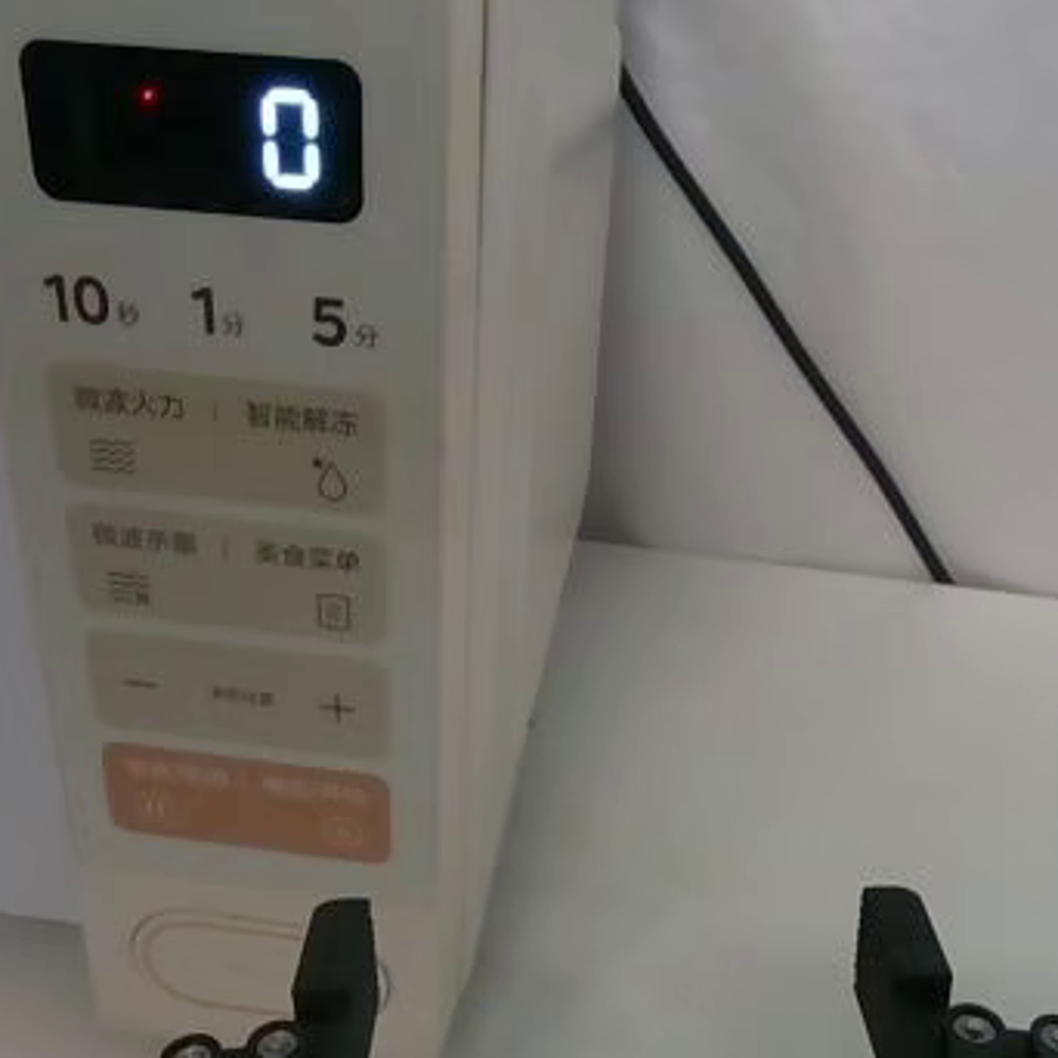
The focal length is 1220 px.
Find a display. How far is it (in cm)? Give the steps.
Pixel: (137, 125)
Opposite edges: (30, 120), (360, 143)
Apparent size = sqrt((360 - 30)^2 + (143 - 120)^2) = 331 px
Actual size ≈ 5.2 cm
Depth = focal length * actual size / apparent size = 1220 * 5.2 / 331 = 19.2 cm
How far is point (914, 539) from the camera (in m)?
0.52
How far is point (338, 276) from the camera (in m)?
0.19
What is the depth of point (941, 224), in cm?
45.3
